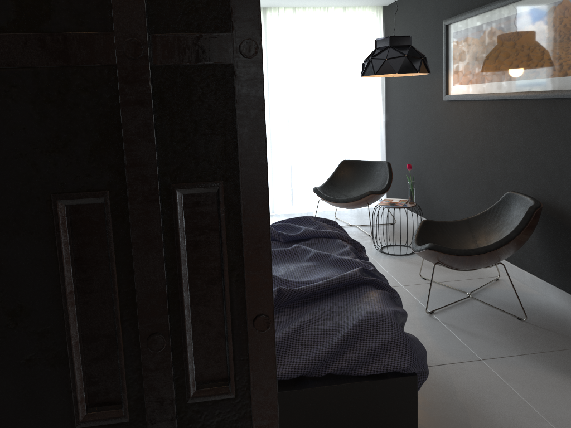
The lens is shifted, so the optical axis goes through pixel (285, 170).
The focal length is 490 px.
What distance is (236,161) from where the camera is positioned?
59 cm

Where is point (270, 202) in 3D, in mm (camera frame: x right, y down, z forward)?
(-184, 404, 6121)

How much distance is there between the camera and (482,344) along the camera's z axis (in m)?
2.74

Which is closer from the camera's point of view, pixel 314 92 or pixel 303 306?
pixel 303 306

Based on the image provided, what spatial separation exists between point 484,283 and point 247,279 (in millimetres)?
3425

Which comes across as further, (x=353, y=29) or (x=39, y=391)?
(x=353, y=29)

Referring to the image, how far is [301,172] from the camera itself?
6.12m

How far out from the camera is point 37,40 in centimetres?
52

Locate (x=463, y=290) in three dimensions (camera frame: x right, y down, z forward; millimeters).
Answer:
(1266, 856, 3510)

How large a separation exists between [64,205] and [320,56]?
222 inches

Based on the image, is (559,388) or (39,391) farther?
(559,388)

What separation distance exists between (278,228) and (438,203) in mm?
2386

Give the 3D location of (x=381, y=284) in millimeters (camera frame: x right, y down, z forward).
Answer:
(444, 532, 2288)

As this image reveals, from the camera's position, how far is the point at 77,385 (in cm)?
57

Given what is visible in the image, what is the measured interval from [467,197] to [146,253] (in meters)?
4.14

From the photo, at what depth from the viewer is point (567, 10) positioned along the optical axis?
2.98m

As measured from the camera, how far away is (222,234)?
23.6 inches

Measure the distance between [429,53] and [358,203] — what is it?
164cm

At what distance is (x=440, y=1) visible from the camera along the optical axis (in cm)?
459

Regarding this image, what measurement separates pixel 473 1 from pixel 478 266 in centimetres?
222

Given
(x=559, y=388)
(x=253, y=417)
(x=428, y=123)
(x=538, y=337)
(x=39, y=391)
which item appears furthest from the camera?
(x=428, y=123)

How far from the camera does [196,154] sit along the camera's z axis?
58 cm

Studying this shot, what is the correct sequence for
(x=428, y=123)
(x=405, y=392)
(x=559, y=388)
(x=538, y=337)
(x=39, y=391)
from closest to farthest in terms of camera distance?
(x=39, y=391), (x=405, y=392), (x=559, y=388), (x=538, y=337), (x=428, y=123)
